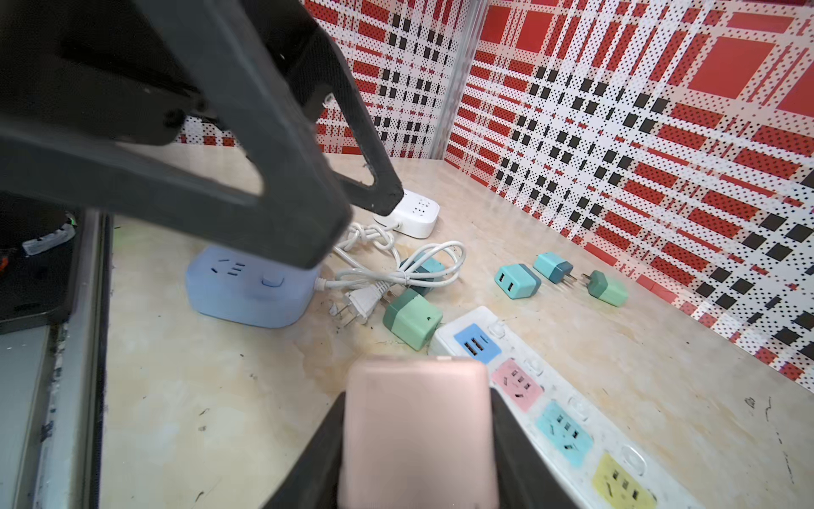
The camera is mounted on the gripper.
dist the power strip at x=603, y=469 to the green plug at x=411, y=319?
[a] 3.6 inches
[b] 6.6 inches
b
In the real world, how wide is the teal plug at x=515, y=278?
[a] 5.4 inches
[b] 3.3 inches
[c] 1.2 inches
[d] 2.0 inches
d
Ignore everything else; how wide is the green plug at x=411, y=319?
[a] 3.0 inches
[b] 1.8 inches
b
